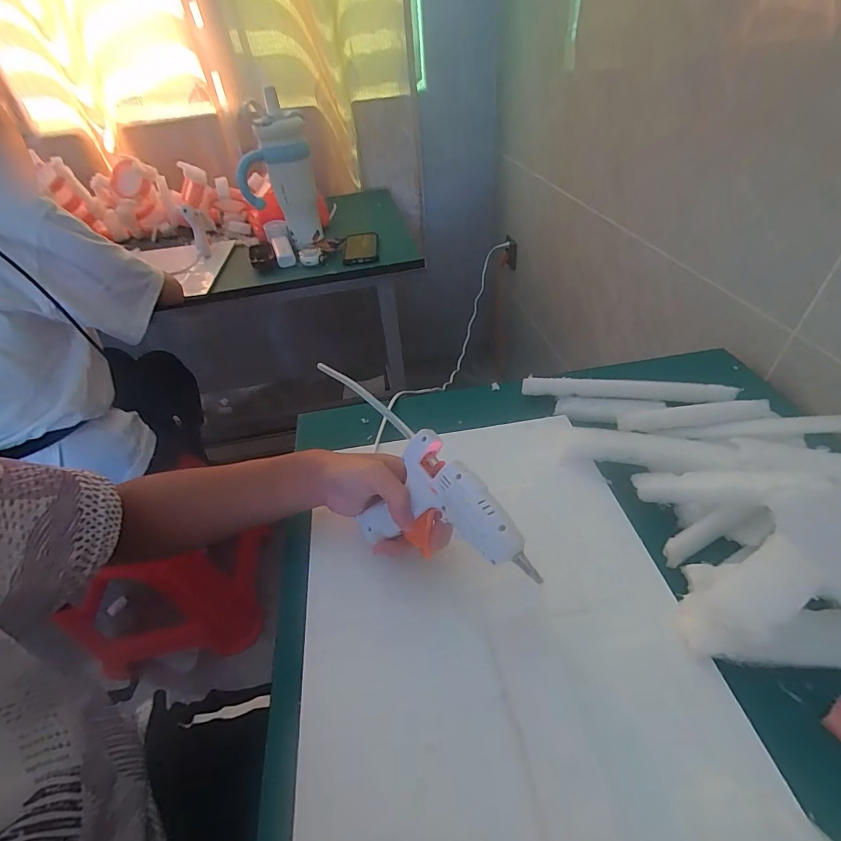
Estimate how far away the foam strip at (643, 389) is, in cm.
50.0
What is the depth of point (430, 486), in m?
0.351
